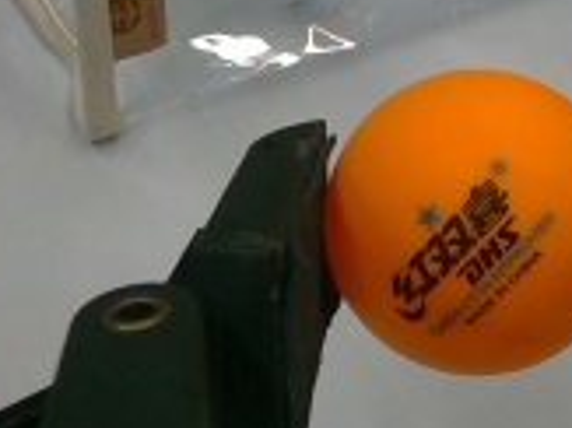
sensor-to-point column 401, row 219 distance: 7.4 centimetres
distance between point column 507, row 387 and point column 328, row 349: 4.8 centimetres
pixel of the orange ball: column 479, row 222
